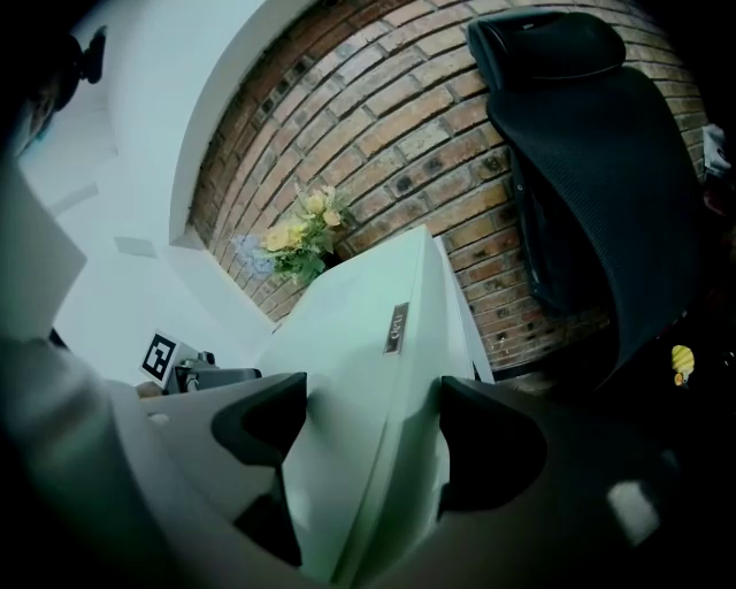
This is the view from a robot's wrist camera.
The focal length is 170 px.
is the spot at pixel 365,168 nearer to camera compared to the spot at pixel 237,243
Answer: No
how far away is the spot at pixel 475,250 from the camera in this shot
Answer in a sentence.
Answer: The spot at pixel 475,250 has a depth from the camera of 39.2 centimeters.
Tell me the distance from the camera to the spot at pixel 408,157. Answer in a sentence.
Answer: Relative to the camera, the spot at pixel 408,157 sits at a depth of 31.6 centimeters.
Where along the depth axis is the spot at pixel 422,160, counting from the camera? Answer in a sentence.
Answer: The spot at pixel 422,160 is at a depth of 31.3 centimeters.
camera to the spot at pixel 455,198 distance pls
Answer in a sentence.
Answer: The camera's distance to the spot at pixel 455,198 comes out to 33.9 centimeters.
Quick one: depth of the spot at pixel 337,145? Answer in a sentence.
Answer: Relative to the camera, the spot at pixel 337,145 sits at a depth of 33.3 centimeters.
How far from the spot at pixel 475,250 is the spot at pixel 337,145? Answer in a sentence.
Answer: The direct distance between the spot at pixel 337,145 and the spot at pixel 475,250 works out to 41.9 centimeters.
